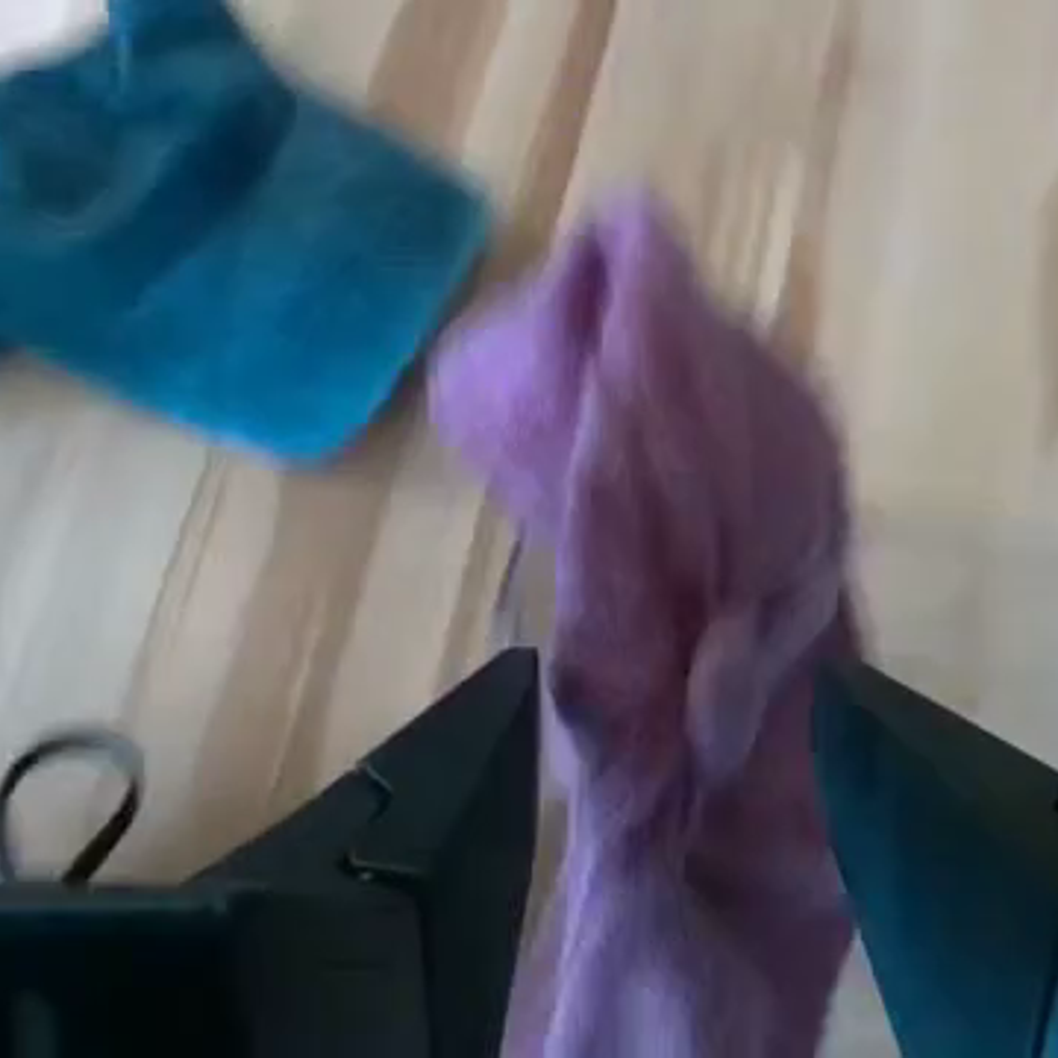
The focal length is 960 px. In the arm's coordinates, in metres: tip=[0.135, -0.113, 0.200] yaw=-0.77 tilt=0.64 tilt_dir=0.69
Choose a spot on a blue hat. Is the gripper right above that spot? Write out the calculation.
Blue hat: at (201, 236)
Spot straight below the gripper: (668, 724)
Error right in the image ≈ -0.130 m
Error up in the image ≈ 0.167 m
Image right, in the arm's axes = (cos(yaw), sin(yaw)) = (cos(-0.77), sin(-0.77)) = (0.718, -0.696)
Image up, in the arm's axes = (-sin(yaw), cos(yaw)) = (0.696, 0.718)
Move = error right × image right + error up × image up = -0.130 × (0.718, -0.696) + 0.167 × (0.696, 0.718) = (0.023, 0.210) m
Target = tip + move = (0.135, -0.113) + (0.023, 0.210) = (0.158, 0.097) m
Distance to move = √(0.023² + 0.210²) = 0.211 m
Lined up (within 0.02 m)? 0.211 ≥ 0.02, so no
